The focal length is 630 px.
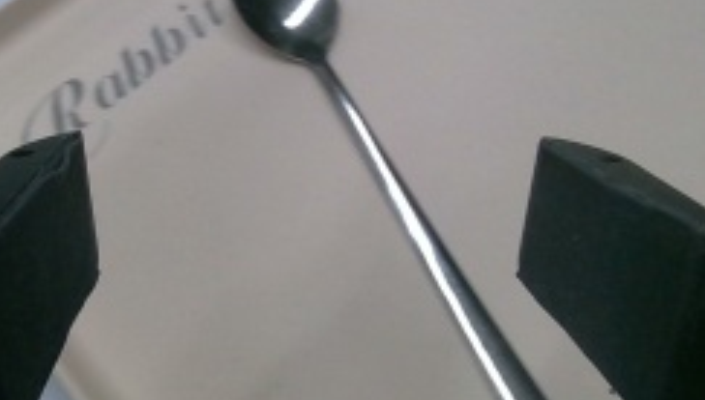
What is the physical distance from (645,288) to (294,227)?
0.110m

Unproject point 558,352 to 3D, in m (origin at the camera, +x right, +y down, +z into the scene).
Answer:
(0.051, 0.038, 0.168)

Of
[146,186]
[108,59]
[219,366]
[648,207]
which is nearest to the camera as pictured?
[648,207]

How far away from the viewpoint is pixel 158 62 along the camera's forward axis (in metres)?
0.209

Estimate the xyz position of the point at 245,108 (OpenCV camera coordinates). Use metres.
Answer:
(-0.035, -0.030, 0.200)

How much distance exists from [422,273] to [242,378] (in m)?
0.056

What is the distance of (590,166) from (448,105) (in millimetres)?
107

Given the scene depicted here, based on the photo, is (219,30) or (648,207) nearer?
(648,207)

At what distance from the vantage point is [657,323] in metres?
0.084

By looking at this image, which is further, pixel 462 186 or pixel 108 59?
pixel 108 59

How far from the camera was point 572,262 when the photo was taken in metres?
0.099

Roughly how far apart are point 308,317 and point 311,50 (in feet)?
0.291

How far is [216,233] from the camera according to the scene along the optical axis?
0.181 meters

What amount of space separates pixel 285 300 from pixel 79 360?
0.192 ft

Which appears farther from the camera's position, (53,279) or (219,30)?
(219,30)

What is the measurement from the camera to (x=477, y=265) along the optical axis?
17.8 cm

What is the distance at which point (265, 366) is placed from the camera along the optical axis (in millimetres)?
164

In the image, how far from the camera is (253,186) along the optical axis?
188 mm

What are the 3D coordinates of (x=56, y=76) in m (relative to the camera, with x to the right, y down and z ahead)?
(-0.103, -0.043, 0.206)

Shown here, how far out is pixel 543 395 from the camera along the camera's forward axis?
163mm

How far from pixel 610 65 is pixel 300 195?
105 mm

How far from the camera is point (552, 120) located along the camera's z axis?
0.198 metres

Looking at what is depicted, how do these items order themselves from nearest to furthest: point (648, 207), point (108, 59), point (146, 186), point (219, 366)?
point (648, 207), point (219, 366), point (146, 186), point (108, 59)
